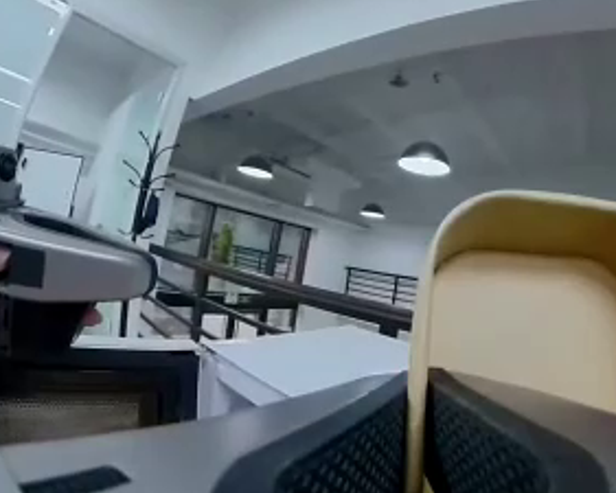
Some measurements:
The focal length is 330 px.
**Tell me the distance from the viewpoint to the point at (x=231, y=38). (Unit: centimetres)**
Roughly 240.3 cm

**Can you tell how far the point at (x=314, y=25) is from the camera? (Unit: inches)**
Roughly 64.3 in

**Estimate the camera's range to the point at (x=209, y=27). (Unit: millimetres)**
Roughly 2461 mm

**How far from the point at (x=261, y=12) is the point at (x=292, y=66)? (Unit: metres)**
Roughly 0.873 m

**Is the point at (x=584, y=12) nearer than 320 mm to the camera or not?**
No

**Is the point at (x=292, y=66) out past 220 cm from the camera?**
No

